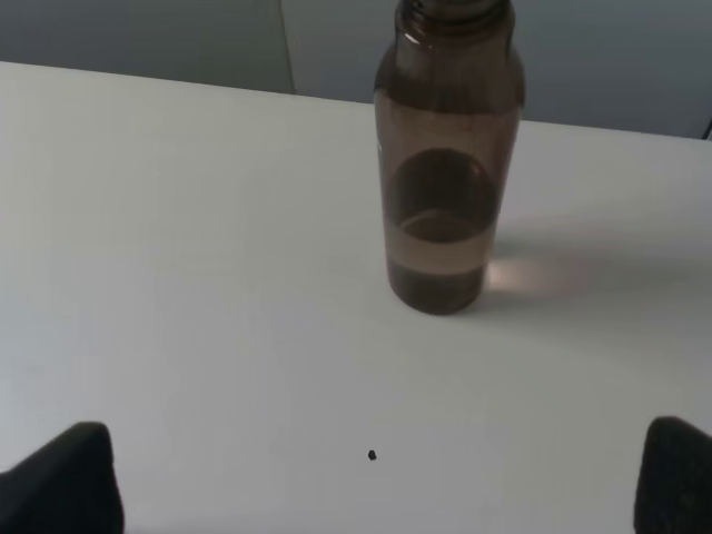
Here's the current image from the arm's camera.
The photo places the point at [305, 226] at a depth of 45.7 cm.
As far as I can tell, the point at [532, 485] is 35.0 cm from the camera.
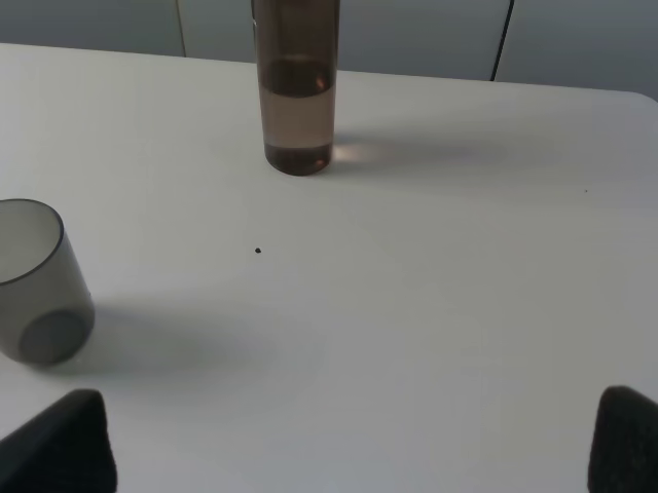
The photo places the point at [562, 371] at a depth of 40.8 cm.
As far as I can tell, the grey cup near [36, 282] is 33.1 cm from the camera.
